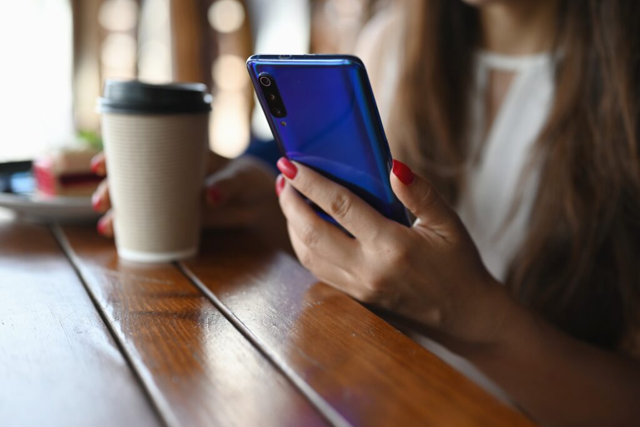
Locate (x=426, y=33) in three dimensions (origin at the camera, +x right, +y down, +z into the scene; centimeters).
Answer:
(23, -39, 132)

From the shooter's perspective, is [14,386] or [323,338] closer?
[14,386]

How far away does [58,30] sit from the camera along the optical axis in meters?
4.07

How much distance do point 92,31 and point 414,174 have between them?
416 cm

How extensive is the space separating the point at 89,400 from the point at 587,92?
1.01 metres

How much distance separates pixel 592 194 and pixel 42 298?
2.92 feet

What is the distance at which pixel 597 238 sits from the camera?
105cm

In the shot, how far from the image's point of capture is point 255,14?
4.64 metres

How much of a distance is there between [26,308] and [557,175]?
2.89 ft

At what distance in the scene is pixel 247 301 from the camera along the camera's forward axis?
1.97ft

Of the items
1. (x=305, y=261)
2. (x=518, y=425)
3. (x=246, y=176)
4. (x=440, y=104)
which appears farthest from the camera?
(x=440, y=104)

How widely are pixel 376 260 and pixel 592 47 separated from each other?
2.48ft

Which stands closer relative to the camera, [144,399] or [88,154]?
[144,399]

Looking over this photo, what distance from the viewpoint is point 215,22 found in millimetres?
4551

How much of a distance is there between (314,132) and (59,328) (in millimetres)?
290

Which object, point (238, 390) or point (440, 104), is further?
point (440, 104)

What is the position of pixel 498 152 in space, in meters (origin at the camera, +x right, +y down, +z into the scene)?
(0.38, -0.13, 1.30)

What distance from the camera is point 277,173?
1597 mm

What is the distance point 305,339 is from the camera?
0.51 m

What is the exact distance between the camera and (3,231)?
0.88m

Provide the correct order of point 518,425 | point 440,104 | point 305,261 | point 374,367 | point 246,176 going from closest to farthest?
point 518,425 → point 374,367 → point 305,261 → point 246,176 → point 440,104

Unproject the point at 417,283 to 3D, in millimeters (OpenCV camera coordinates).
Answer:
(100, 73, 625)

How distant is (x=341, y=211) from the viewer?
0.59m
